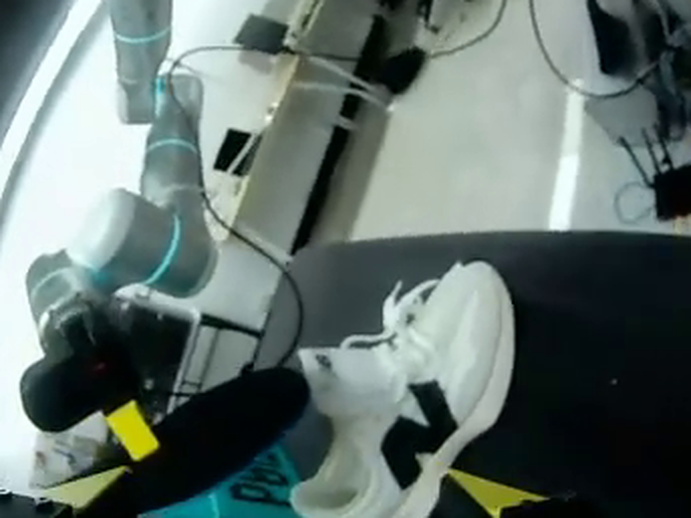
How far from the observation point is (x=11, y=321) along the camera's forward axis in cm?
250.3

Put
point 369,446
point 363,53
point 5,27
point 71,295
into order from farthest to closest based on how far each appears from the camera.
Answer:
1. point 363,53
2. point 5,27
3. point 71,295
4. point 369,446

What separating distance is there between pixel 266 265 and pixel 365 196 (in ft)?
3.25

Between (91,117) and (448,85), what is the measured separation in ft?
8.35

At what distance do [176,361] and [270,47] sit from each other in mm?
2417

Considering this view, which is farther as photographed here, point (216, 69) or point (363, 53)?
point (363, 53)

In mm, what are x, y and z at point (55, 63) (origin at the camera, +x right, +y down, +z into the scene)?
(-2080, -1576, 2414)

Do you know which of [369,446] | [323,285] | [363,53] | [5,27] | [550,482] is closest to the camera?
[550,482]

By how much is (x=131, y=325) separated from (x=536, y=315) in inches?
108.75

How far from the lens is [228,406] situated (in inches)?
10.77

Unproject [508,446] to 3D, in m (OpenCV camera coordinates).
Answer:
(0.140, 0.149, 0.311)

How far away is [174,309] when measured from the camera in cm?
276.4

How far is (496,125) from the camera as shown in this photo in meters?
1.77

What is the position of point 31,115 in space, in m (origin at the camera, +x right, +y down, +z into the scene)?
(-2.217, -1.149, 2.364)

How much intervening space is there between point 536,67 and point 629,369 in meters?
1.77

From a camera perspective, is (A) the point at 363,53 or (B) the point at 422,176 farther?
(A) the point at 363,53

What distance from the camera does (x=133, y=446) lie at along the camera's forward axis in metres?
0.24

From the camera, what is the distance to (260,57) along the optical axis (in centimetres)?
324.5

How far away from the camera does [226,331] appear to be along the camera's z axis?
315.5cm

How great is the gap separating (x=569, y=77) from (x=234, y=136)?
2257 millimetres

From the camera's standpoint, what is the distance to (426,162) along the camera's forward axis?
2.24m

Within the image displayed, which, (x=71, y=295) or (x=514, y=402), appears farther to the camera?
(x=71, y=295)

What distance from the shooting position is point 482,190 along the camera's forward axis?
1.73m
